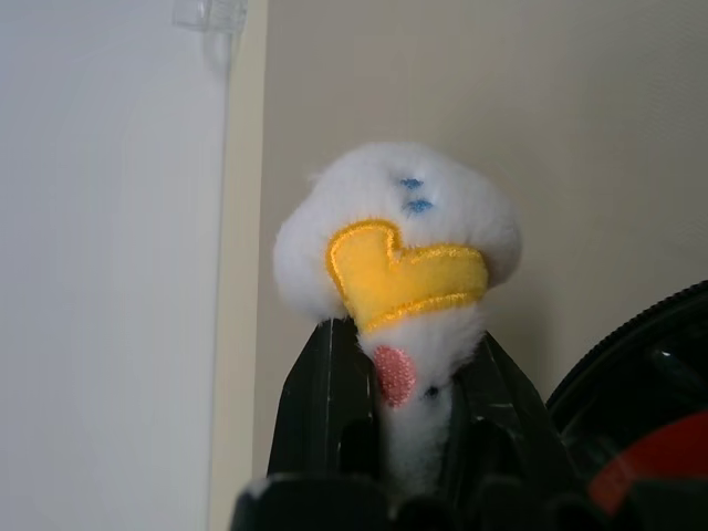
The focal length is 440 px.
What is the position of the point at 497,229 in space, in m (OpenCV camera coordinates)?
(0.024, -0.006, 0.073)

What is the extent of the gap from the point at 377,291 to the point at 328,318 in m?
0.01

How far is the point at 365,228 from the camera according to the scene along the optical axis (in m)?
0.07

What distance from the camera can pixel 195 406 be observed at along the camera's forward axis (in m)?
0.63

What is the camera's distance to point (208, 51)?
63.6 cm

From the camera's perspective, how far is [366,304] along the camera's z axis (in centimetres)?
6.7

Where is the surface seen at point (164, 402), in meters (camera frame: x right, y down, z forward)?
(-0.272, 0.194, 0.621)

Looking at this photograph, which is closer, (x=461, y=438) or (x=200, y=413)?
(x=461, y=438)

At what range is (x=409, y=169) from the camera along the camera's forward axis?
0.07m

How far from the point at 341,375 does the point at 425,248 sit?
0.91 inches

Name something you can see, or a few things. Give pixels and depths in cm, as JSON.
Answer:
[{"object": "charm", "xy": [401, 249], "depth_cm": 6.7}]

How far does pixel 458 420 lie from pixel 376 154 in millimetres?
46

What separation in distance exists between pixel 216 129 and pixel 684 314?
0.66m

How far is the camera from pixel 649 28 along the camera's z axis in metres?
0.11

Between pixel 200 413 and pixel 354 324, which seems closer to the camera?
pixel 354 324

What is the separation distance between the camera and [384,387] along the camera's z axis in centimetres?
6.4

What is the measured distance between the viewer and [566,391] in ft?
0.36
